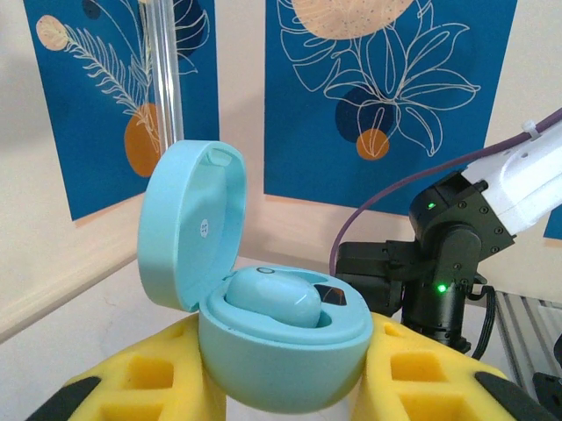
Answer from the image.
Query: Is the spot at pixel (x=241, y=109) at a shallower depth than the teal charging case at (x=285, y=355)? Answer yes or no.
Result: no
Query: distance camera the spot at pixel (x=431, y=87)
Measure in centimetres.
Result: The depth is 59.4cm.
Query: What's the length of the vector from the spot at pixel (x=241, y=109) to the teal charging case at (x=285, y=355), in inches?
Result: roughly 28.5in
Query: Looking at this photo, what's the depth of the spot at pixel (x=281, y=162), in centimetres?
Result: It's 74.6cm away.
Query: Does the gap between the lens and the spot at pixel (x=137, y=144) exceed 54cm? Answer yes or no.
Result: yes
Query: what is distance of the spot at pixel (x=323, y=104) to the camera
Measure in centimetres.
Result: Approximately 67.3cm.
